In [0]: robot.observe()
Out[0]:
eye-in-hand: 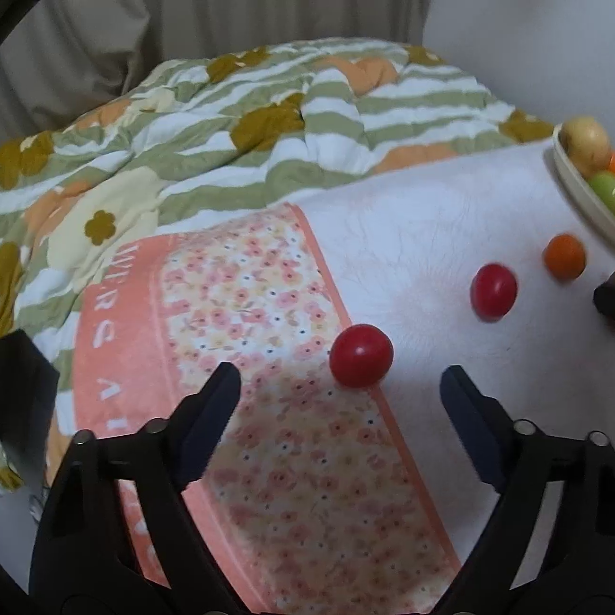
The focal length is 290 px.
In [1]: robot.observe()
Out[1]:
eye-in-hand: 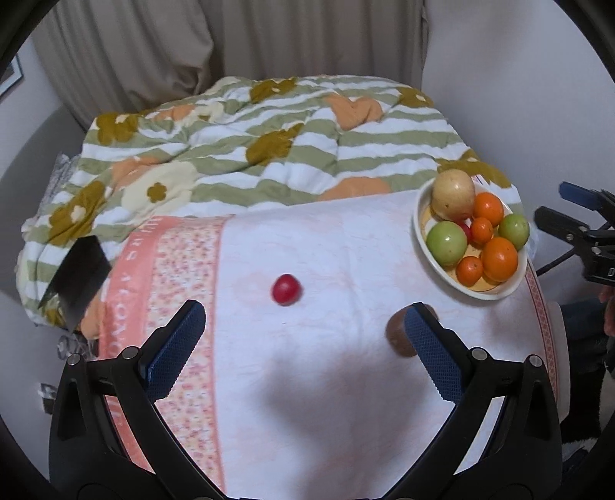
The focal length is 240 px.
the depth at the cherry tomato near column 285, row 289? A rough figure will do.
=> Approx. 25 cm.
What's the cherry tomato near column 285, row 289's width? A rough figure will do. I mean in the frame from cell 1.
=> Approx. 3 cm.
